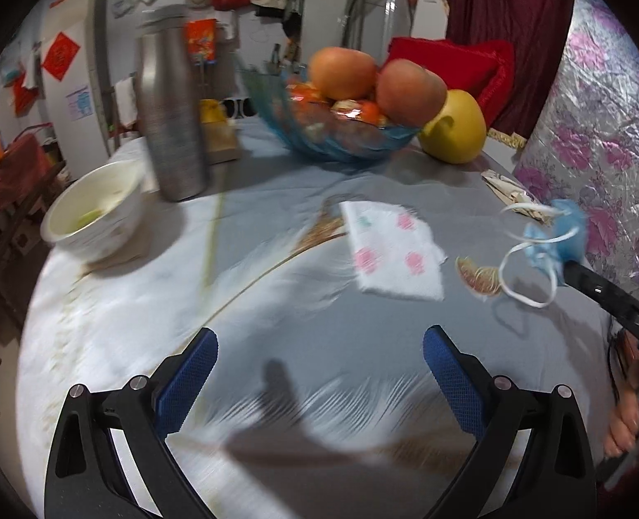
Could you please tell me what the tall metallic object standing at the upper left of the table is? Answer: A thermos flask
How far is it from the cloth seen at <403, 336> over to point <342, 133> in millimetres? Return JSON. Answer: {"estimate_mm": 218}
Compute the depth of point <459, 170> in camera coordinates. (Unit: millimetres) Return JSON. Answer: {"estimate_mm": 350}
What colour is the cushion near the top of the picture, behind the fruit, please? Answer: The cushion is red.
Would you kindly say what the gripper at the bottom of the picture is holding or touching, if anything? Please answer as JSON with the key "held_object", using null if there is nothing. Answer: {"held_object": null}
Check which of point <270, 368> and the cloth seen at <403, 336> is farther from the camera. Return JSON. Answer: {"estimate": "cloth seen at <403, 336>"}
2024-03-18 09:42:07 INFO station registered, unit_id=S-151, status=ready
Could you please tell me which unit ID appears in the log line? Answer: The unit ID in the log line is S-151.
